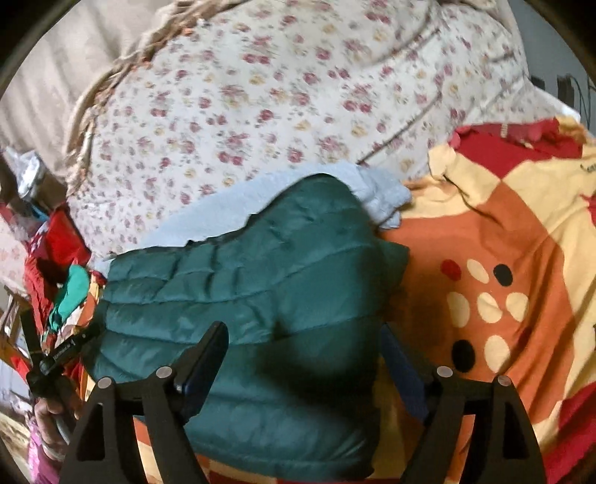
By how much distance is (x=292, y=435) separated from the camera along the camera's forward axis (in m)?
0.106

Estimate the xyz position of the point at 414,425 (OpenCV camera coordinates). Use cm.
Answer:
(9.1, 12.8, 13.2)

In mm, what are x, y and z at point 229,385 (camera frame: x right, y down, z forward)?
(-49, 84, 137)

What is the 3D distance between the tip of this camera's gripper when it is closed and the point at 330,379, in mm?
35

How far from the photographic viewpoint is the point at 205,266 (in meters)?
0.238

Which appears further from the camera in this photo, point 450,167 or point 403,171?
point 403,171

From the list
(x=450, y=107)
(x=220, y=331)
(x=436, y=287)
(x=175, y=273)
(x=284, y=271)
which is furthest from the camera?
(x=450, y=107)

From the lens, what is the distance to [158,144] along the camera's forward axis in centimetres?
41.1

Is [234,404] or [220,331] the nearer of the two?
[220,331]

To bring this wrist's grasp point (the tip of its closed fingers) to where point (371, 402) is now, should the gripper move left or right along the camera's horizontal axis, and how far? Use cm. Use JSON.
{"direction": "right", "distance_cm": 4.2}

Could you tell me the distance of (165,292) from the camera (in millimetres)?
217

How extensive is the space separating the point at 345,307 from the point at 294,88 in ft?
1.372

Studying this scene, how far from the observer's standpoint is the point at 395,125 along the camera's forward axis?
0.320m

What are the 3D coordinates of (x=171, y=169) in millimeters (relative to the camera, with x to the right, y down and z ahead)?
(-294, -215, 434)

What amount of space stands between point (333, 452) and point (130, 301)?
28.3 cm

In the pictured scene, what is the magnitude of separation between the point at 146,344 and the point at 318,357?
170 millimetres

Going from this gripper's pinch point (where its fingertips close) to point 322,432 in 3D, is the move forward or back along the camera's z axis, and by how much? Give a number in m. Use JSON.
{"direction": "back", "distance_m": 0.026}

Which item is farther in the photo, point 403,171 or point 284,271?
point 403,171

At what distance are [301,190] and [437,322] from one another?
0.599 ft

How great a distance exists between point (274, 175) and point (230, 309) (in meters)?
0.281

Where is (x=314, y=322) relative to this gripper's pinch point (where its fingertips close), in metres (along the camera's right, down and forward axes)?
(0.008, 0.000, 0.011)

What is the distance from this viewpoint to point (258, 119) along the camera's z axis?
0.374m

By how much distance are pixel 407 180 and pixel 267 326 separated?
0.351 metres

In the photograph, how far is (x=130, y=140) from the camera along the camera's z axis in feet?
1.340

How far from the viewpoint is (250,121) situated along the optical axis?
0.376 metres

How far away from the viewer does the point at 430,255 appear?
0.248 meters

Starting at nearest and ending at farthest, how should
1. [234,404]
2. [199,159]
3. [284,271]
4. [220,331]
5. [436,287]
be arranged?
[220,331]
[234,404]
[284,271]
[436,287]
[199,159]
